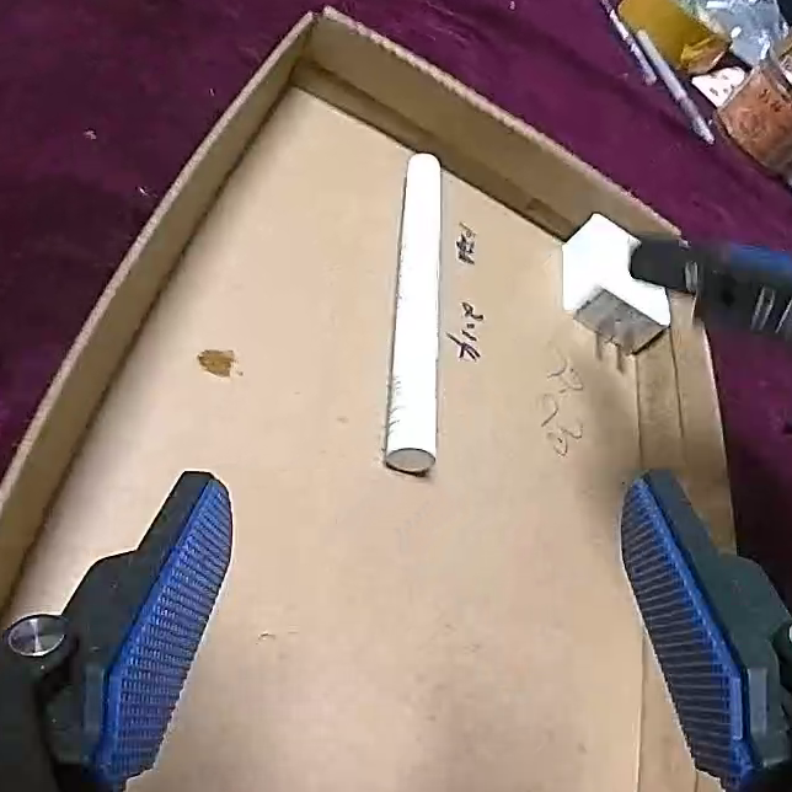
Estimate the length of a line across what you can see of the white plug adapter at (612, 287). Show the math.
Physical size: about 5.9 cm
Edges: (566, 241), (660, 335)
Size in the image = sqrt((660 - 566)^2 + (335 - 241)^2) = 133 px
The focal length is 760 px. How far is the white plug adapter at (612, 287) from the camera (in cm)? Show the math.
Depth = focal length * physical size / size in the image = 760 * 5.9 / 133 = 33.7 cm
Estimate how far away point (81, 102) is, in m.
0.24
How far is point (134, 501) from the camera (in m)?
0.18
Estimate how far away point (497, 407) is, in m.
0.26
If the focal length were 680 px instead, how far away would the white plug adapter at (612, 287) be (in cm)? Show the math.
Depth = focal length * physical size / size in the image = 680 * 5.9 / 133 = 30.2 cm
